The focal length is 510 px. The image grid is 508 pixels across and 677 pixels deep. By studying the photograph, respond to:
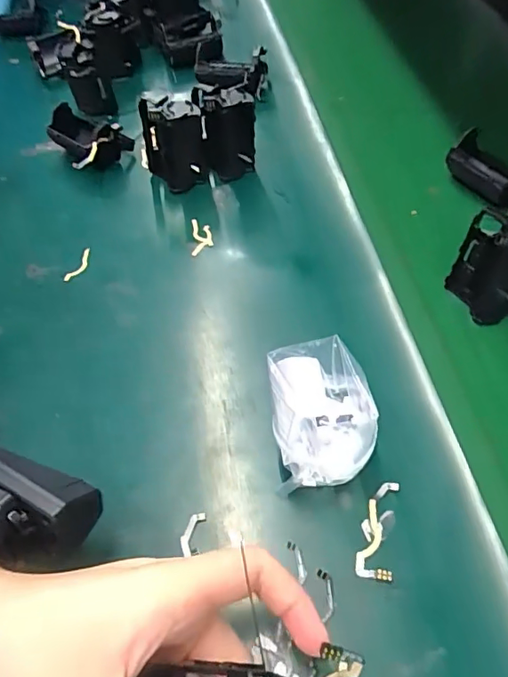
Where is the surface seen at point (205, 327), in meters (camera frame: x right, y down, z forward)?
(-0.035, -0.008, 0.374)

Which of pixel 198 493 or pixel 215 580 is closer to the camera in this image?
pixel 215 580

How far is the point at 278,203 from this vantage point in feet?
1.506

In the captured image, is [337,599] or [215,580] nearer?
[215,580]

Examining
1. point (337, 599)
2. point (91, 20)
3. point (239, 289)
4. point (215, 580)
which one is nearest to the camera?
point (215, 580)

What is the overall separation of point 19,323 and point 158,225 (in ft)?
0.477

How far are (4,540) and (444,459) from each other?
231 millimetres

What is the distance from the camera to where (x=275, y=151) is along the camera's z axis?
0.511m

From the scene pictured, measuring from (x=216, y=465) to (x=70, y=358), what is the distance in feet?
0.446

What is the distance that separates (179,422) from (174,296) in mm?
112

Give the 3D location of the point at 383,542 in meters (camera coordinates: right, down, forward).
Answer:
(0.069, 0.109, 0.274)

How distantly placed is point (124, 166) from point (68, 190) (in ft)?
0.196

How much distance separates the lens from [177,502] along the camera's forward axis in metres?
0.286

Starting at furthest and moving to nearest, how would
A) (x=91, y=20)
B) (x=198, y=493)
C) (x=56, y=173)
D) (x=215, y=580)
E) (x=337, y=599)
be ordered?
(x=91, y=20) > (x=56, y=173) > (x=198, y=493) > (x=337, y=599) > (x=215, y=580)

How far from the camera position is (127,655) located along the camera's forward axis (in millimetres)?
173

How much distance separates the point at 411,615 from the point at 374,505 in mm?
56

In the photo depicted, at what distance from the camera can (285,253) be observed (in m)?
0.422

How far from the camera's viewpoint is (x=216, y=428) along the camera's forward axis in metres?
0.319

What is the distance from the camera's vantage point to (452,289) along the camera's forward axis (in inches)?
15.54

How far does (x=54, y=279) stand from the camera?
40.9cm

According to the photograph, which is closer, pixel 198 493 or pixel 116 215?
pixel 198 493

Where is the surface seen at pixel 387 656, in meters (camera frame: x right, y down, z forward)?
(0.063, 0.151, 0.243)

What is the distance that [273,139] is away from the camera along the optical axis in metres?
0.525
